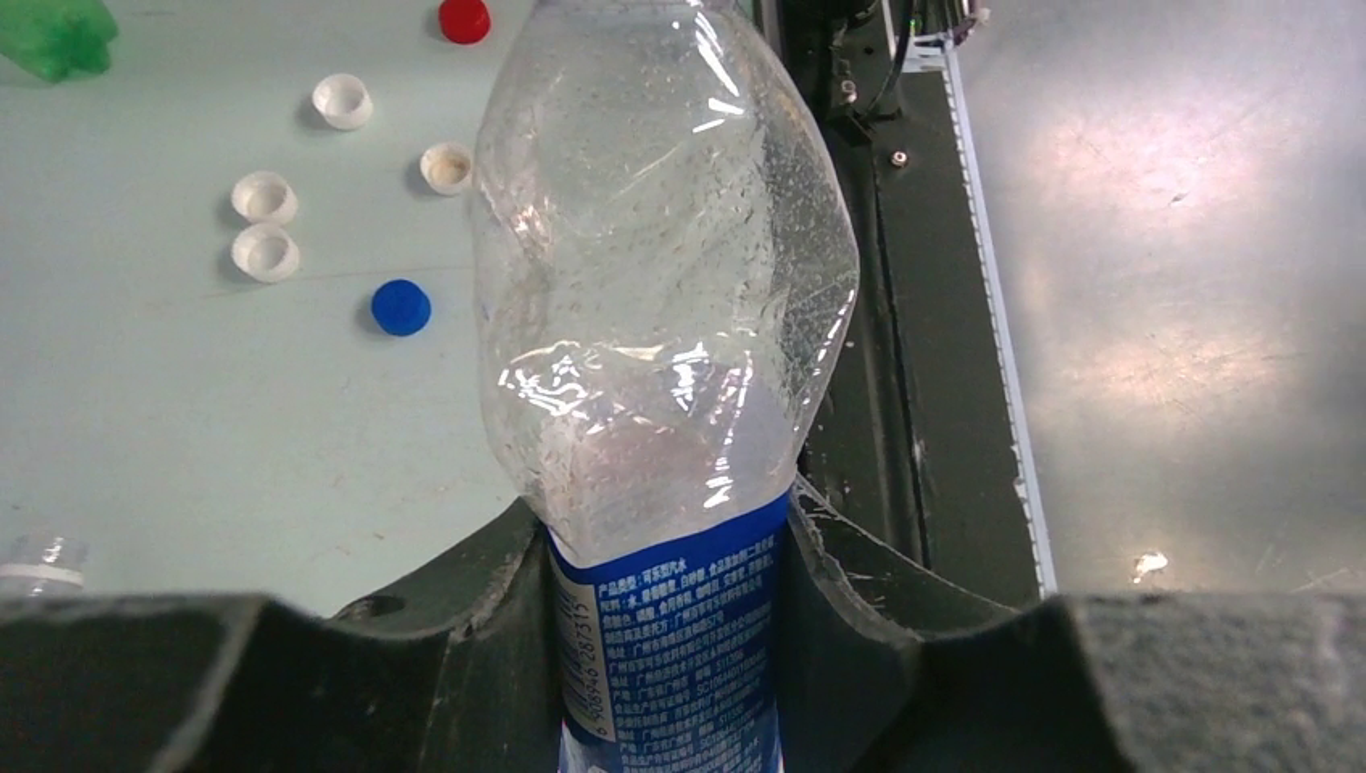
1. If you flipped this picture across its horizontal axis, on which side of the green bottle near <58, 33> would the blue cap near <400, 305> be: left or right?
Right
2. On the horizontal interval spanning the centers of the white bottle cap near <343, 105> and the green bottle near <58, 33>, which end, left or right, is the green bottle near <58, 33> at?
Left
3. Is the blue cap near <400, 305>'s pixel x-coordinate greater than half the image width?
No
